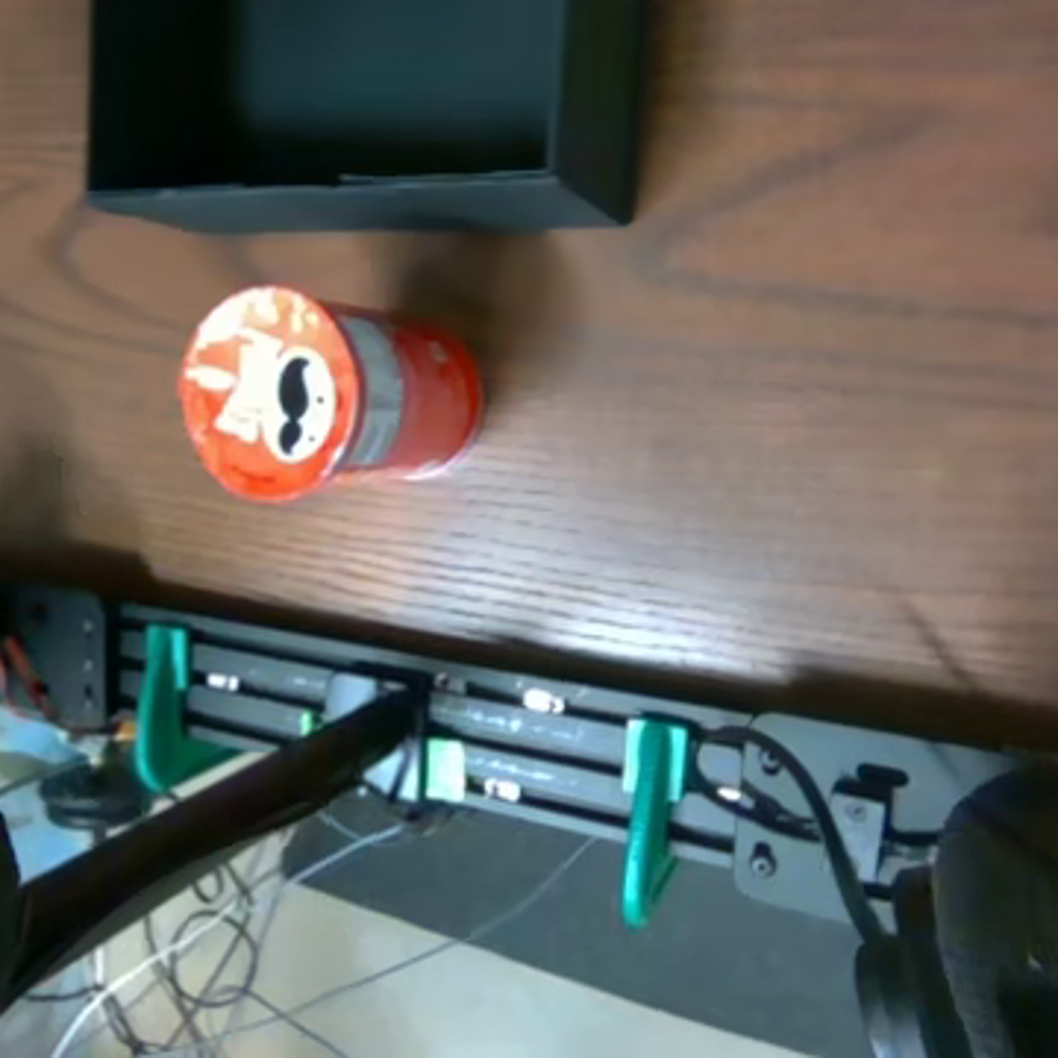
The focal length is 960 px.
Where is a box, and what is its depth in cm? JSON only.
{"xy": [298, 116], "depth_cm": 41.2}
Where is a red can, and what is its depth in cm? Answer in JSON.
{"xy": [330, 395], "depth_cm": 30.8}
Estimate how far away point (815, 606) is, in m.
0.343
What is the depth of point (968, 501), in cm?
31.8
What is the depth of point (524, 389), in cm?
38.2
